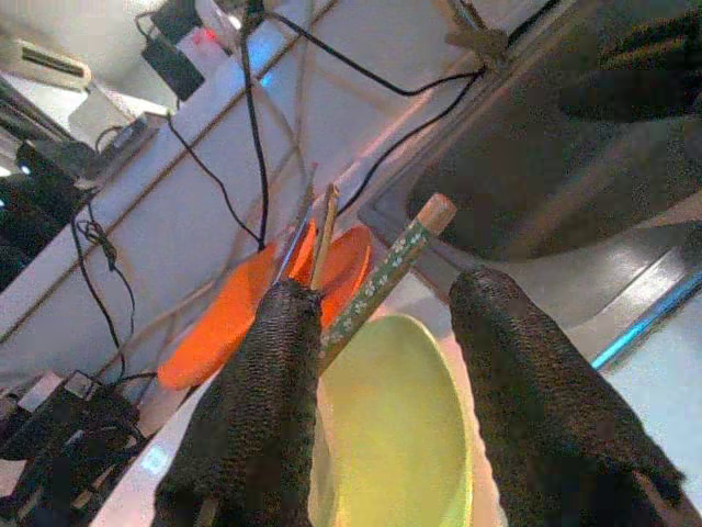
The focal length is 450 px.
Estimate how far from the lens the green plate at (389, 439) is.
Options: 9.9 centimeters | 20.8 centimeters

20.8 centimeters

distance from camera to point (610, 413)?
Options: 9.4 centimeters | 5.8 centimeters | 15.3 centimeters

5.8 centimeters

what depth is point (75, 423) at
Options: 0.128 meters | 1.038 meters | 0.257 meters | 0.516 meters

0.516 meters

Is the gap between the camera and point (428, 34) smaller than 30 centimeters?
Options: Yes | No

No

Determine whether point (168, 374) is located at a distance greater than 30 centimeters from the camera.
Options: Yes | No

Yes

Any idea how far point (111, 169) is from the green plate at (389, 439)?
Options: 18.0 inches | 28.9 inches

18.0 inches

